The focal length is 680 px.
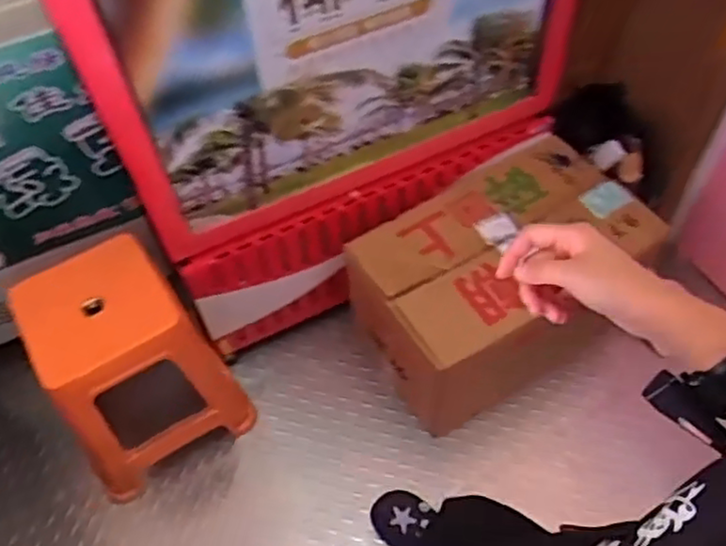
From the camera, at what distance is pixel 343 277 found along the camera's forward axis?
163.7 cm

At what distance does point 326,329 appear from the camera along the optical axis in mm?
1727

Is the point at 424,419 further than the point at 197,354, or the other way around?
the point at 424,419

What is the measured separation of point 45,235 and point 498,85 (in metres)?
1.032

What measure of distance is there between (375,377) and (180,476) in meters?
0.508

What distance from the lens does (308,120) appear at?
128.3 cm

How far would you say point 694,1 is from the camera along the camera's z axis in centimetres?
147.5

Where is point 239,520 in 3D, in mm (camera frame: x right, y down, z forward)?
(-278, 555, 1532)

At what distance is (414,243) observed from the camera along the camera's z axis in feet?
4.760

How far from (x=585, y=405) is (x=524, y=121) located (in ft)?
2.166

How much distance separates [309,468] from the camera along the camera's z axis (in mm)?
1569

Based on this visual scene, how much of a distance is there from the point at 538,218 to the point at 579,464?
1.797 feet

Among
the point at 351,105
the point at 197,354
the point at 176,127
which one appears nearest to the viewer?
the point at 176,127

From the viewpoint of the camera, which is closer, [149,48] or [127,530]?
[149,48]

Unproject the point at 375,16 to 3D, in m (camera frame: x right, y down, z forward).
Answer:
(0.022, -0.434, 1.156)

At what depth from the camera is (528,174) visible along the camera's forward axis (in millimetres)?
1526

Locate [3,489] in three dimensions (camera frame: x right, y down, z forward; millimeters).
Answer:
(-794, 477, 1506)

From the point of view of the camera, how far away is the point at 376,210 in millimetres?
1521

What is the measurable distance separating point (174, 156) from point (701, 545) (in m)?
1.064

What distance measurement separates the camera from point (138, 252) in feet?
4.627

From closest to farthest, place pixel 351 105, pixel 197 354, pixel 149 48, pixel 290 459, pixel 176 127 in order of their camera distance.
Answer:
pixel 149 48
pixel 176 127
pixel 351 105
pixel 197 354
pixel 290 459

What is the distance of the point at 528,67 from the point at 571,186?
0.274 m
